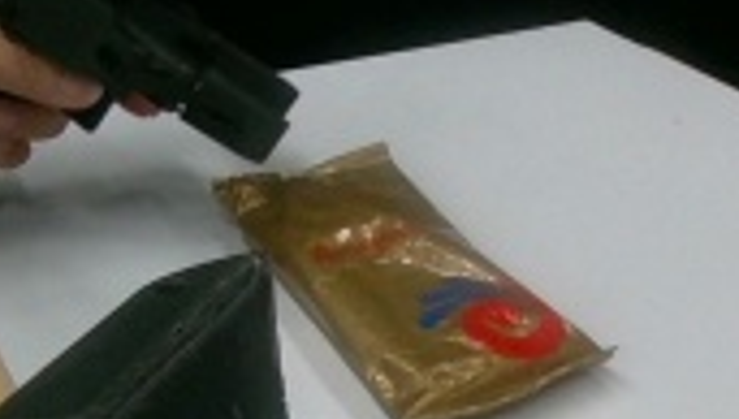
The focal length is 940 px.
[request] Measure the straight-line distance from the surface at column 404, row 153 to the surface at column 382, row 127.
[reply] 1.5 inches
[request] depth from camera for the surface at column 382, row 127
[reply] 23.1 inches
[request] From the camera, how far is the surface at column 265, row 200?
[reply] 17.7 inches
[request] Tell me: the surface at column 404, row 153 or the surface at column 676, row 313, which is nearer the camera?
[reply] the surface at column 676, row 313
[request] does the surface at column 84, row 205 sit further than 50 inches away from the lens
Answer yes or no.
[reply] no
[request] I'm wondering how far the surface at column 265, row 200 is from the surface at column 84, row 205.
[reply] 4.1 inches
[request] How much is the distance from the surface at column 676, row 313 to the surface at column 28, row 261?
[reply] 11.5 inches
